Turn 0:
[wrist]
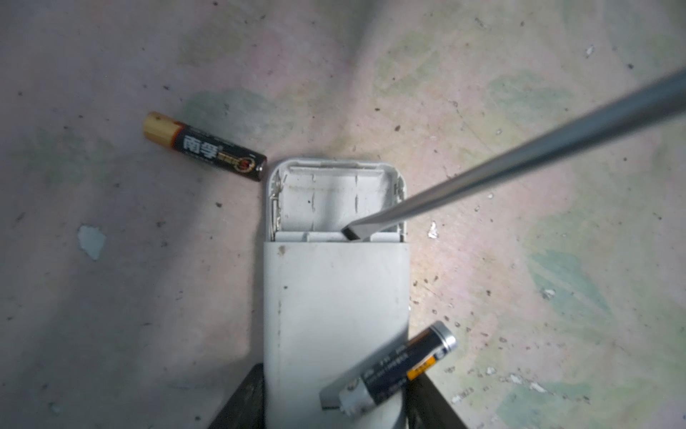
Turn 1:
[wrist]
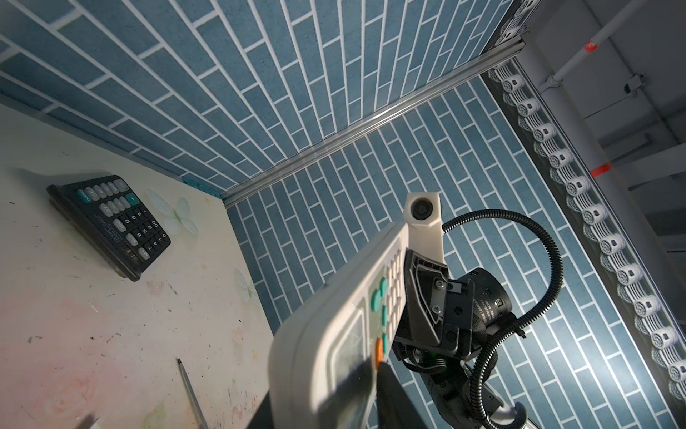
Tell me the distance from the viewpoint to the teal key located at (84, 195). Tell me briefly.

Roughly 284 millimeters from the viewpoint.

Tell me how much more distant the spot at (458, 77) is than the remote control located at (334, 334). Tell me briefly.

Just about 628 millimeters.

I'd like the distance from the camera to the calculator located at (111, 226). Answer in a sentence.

That's 300 millimeters.

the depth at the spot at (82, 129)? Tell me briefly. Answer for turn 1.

Maybe 372 millimeters.

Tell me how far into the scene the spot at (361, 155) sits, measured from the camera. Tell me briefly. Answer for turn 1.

Somewhere near 722 millimeters.

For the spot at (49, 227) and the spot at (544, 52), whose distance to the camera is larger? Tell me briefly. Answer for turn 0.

The spot at (544, 52), I'd say.

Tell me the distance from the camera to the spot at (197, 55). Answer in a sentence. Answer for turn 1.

I'd say 348 millimeters.

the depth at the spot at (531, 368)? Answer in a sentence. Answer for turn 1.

I'd say 624 millimeters.

